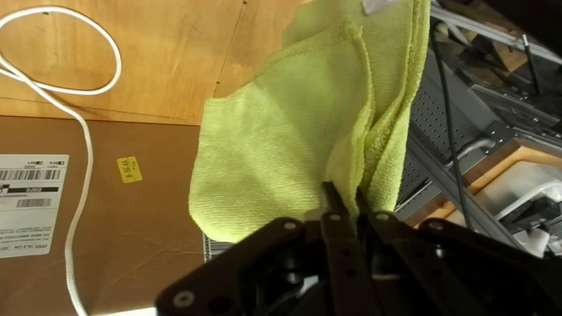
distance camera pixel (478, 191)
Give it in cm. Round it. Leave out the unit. 90
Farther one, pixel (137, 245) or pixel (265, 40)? pixel (265, 40)
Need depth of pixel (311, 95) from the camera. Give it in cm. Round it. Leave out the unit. 19
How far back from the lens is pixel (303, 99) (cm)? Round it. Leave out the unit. 19
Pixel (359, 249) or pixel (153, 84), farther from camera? pixel (153, 84)
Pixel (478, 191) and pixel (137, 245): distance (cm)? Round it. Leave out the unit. 88
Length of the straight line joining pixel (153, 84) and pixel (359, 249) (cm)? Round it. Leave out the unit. 49
